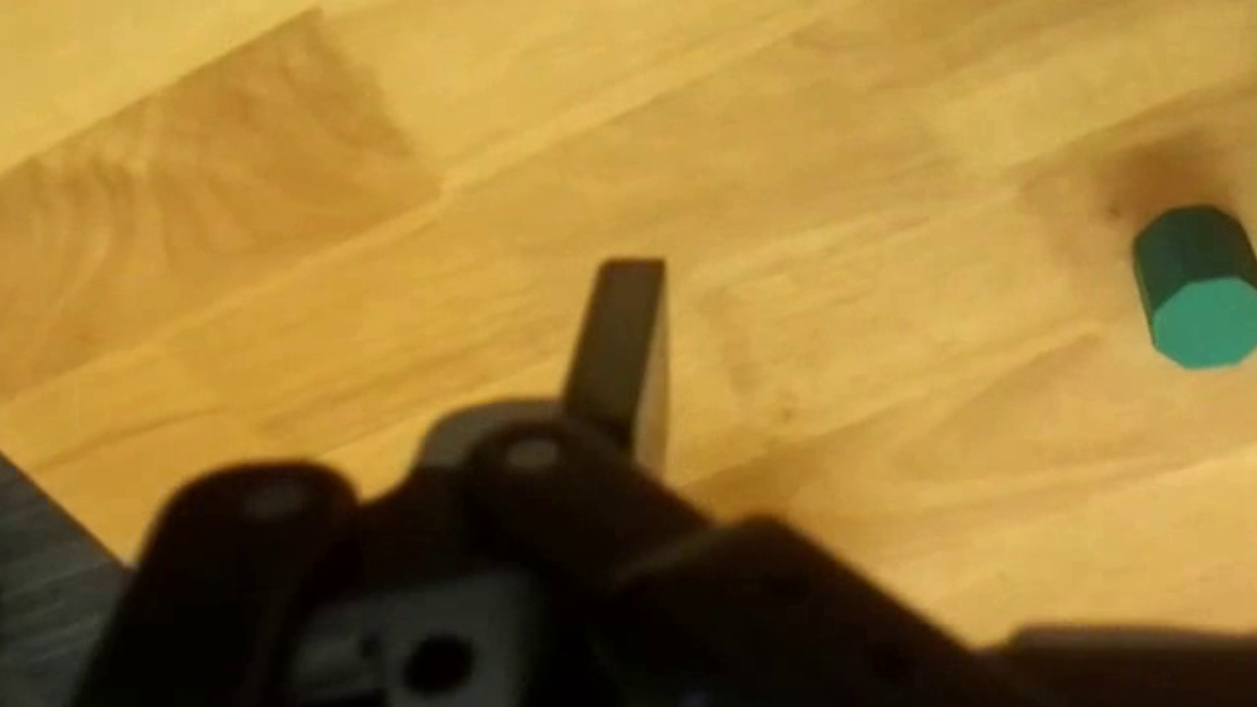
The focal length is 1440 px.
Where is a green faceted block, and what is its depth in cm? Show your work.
Pixel: (1206, 296)
Edge pixels: (1181, 210), (1224, 365)
Apparent size = √((1224 − 1181)² + (365 − 210)²) = 161 px
Actual size ≈ 5.1 cm
Depth = focal length × actual size / apparent size = 1440 × 5.1 / 161 = 45.6 cm
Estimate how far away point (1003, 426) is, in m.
0.53
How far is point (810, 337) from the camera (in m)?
0.51
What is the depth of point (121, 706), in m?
0.09
